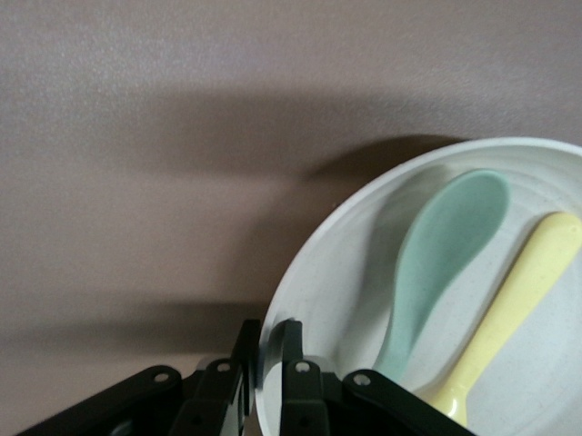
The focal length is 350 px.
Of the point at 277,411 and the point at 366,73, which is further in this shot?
the point at 277,411

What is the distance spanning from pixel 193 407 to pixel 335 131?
0.11m

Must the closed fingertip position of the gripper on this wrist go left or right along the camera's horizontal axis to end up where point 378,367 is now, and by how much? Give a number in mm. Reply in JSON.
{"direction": "right", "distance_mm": 48}

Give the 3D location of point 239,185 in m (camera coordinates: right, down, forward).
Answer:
(-0.022, -0.015, 0.143)

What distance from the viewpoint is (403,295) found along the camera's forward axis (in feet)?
0.48

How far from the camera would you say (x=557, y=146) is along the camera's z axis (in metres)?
0.13

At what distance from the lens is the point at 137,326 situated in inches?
6.08

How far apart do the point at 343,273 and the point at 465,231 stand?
5.3 centimetres

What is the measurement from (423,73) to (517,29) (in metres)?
0.04

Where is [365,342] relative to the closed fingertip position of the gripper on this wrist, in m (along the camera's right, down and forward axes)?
(0.044, -0.005, 0.001)

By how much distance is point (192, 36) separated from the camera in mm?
124

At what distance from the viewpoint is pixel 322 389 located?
0.11m

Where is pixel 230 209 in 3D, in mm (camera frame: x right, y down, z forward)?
(-26, -5, 145)

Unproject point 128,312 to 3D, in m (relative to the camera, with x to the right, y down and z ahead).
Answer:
(-0.071, 0.039, 0.152)

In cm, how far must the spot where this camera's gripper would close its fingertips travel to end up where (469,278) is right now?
9.9

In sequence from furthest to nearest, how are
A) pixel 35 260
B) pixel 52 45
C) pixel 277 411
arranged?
pixel 277 411
pixel 35 260
pixel 52 45

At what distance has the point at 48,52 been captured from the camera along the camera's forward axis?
119 millimetres

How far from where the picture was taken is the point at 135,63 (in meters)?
0.12

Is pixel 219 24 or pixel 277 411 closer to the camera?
pixel 219 24

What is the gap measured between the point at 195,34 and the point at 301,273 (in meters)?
0.10

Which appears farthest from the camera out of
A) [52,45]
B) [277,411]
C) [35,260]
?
[277,411]

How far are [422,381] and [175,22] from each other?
7.61 inches

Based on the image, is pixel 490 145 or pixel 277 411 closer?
pixel 490 145

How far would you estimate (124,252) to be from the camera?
0.14 meters

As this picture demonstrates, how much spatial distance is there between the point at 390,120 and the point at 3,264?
0.17 meters

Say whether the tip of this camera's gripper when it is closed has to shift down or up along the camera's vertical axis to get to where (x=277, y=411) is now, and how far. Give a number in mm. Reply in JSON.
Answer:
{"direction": "down", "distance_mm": 25}

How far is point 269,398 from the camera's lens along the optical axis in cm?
15.0
